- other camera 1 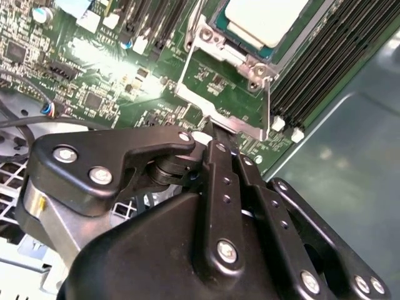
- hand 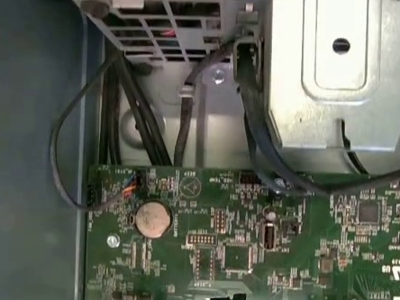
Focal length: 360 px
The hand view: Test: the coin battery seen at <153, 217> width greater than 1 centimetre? yes
